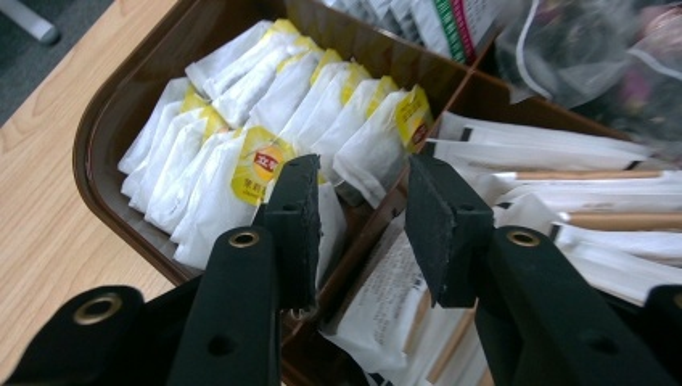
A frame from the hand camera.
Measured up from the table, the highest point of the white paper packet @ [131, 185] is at 43 millimeters.
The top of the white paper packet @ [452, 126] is 55 millimeters above the table.
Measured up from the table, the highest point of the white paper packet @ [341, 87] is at 38 millimeters.
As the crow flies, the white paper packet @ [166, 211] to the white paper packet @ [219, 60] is 80 millimeters.
